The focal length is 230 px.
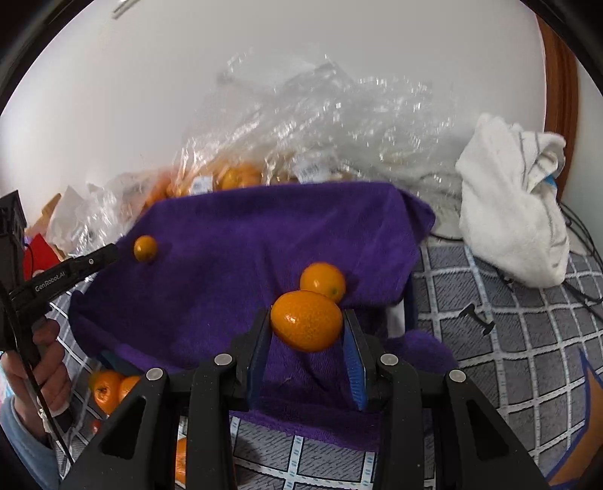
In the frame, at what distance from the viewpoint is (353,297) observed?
15.6 cm

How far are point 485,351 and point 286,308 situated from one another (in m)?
0.13

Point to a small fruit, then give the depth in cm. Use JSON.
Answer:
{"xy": [145, 248], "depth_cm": 22.7}

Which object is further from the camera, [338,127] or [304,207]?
[338,127]

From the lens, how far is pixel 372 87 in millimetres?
231

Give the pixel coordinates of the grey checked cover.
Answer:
(508,331)

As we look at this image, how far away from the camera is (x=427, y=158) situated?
25.9 cm

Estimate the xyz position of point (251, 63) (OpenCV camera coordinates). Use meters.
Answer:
(-0.087, -0.305, 0.264)

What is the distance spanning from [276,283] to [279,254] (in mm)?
34

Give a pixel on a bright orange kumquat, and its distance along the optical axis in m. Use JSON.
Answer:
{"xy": [306, 321], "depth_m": 0.101}

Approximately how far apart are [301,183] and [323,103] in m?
0.14

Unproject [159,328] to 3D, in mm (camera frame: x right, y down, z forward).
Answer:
(-133, 66, 172)

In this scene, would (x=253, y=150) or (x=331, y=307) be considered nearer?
(x=331, y=307)

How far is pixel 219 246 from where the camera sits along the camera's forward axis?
0.24 m

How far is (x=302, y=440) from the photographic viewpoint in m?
0.10

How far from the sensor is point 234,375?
2.84 inches

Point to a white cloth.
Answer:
(516, 203)

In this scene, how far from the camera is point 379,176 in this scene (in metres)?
0.26

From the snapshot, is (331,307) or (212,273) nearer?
(331,307)

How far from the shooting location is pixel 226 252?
0.23 metres

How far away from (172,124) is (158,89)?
0.09m
